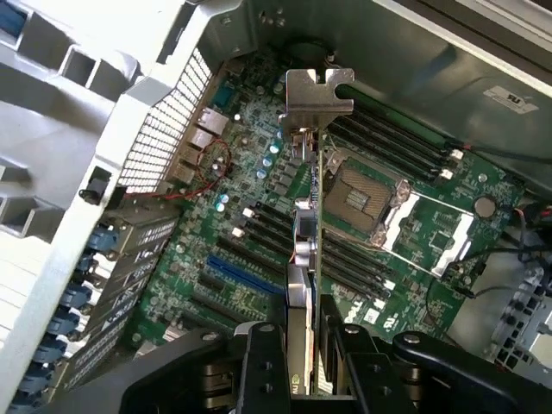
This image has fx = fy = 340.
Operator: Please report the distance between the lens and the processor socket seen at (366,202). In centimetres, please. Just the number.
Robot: 32.1
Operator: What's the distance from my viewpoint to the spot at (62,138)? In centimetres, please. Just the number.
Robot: 33.6
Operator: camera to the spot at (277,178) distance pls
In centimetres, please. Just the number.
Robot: 32.1
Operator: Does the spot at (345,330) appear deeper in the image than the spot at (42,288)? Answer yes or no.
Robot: no
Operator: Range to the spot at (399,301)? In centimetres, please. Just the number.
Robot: 32.7
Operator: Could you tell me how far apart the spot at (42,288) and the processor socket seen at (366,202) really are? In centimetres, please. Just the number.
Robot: 25.8
